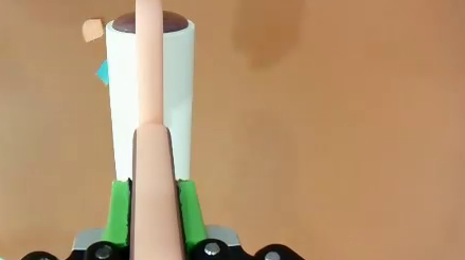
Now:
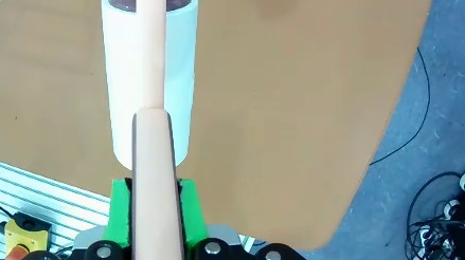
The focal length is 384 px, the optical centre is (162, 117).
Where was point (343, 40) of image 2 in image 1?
[443, 177]
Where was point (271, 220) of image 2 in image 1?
out of view
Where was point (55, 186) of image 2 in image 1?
out of view
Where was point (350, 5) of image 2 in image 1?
[448, 138]
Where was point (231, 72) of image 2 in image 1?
[323, 225]
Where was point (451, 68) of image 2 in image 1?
out of view
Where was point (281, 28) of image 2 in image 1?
[374, 175]
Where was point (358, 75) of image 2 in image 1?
[459, 209]
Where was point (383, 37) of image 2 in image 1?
out of view
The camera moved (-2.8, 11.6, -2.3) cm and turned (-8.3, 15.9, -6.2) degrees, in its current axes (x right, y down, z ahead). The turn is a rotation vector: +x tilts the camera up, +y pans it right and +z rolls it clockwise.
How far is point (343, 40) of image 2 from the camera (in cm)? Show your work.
Same point in image 1: (443, 177)
Lens distortion: too large to triangulate
Depth by eye ≈ 38.0 cm
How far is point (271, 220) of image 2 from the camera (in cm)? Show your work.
Same point in image 1: out of view, so can't triangulate
Depth by eye ≈ 48.8 cm
